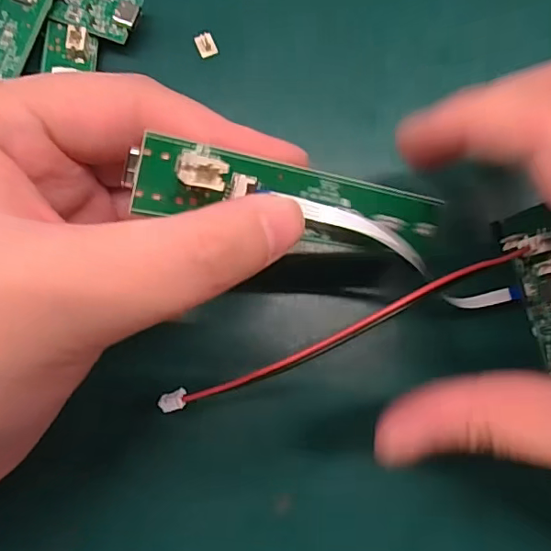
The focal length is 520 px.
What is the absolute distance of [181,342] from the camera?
0.567 ft

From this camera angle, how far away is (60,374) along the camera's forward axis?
9.9cm

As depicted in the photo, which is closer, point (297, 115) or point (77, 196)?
point (77, 196)

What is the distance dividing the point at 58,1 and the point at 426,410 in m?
0.174

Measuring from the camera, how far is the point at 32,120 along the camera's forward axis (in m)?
0.105

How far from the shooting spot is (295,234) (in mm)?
116

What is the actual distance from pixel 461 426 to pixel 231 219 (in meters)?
0.074

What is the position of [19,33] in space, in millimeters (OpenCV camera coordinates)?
(-85, -80, 171)

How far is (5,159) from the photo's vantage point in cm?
10.2

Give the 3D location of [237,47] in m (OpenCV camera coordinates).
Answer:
(-0.014, -0.082, 0.186)

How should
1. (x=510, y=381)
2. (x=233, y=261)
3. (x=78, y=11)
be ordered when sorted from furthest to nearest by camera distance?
1. (x=78, y=11)
2. (x=510, y=381)
3. (x=233, y=261)

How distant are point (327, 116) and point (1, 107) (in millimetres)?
113

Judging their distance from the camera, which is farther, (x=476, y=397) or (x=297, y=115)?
(x=297, y=115)

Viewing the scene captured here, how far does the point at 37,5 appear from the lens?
17.2 centimetres

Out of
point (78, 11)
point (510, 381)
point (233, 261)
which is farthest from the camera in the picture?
point (78, 11)

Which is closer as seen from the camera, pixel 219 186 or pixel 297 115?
pixel 219 186

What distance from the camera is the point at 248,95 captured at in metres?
0.183

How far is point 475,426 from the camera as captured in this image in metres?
0.123

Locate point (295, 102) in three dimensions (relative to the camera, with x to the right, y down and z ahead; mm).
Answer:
(7, -62, 185)

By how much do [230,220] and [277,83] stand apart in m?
0.101

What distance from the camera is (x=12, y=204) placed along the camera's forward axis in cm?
9.9

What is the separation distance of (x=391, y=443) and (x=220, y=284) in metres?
0.061

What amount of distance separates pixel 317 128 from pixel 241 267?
0.318 ft
